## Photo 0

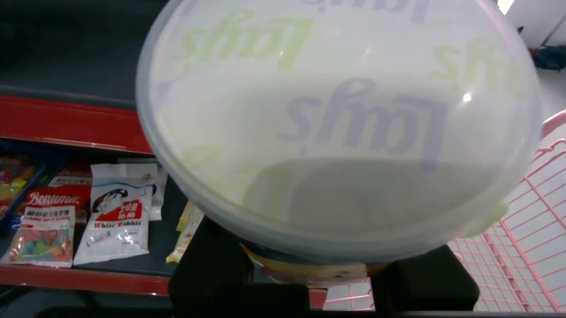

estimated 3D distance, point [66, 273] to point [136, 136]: 487 millimeters
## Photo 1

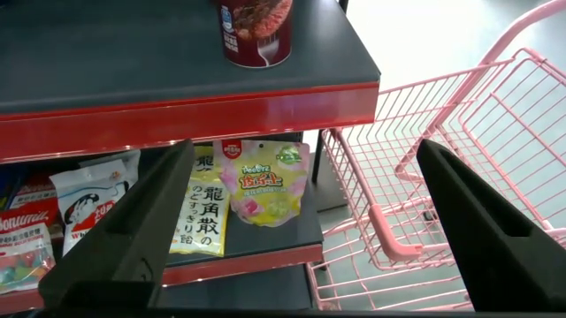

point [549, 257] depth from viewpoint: 70 millimeters
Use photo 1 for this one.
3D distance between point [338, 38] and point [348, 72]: 61 millimeters
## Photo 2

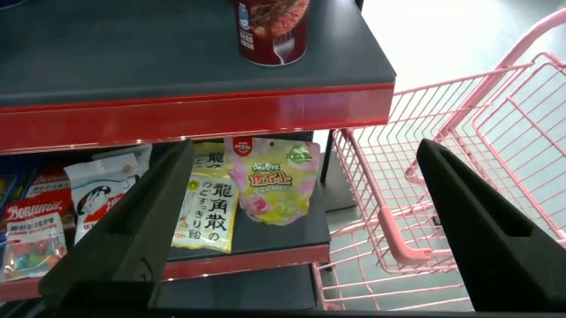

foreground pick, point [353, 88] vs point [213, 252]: point [353, 88]
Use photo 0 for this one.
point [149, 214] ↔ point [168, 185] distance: 87 millimeters
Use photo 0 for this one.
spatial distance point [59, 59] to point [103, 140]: 132 millimeters
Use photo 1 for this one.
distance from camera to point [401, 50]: 1855 millimeters
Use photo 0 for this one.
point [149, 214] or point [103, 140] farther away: point [149, 214]
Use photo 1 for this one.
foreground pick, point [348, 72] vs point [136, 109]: point [136, 109]
